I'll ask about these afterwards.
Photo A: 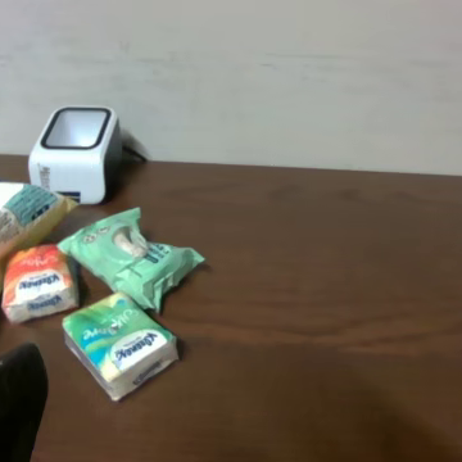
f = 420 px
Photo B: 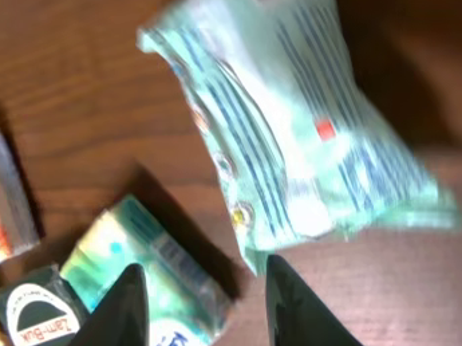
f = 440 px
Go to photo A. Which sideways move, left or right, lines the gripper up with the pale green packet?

left

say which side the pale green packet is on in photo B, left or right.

right

